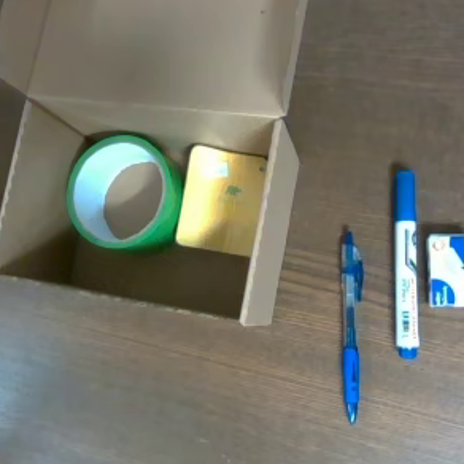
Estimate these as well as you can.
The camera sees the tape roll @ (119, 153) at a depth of 42.6 cm.
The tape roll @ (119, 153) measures 9.4 cm across.
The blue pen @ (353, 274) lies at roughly 39.7 cm from the camera.
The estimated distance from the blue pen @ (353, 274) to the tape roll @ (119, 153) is 21.2 cm.
